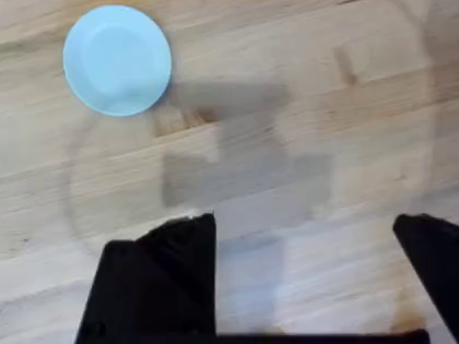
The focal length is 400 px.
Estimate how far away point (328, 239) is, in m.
0.48
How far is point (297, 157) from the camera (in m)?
0.47
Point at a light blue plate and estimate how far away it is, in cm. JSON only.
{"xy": [117, 59], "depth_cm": 43.1}
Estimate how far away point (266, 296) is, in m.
0.49
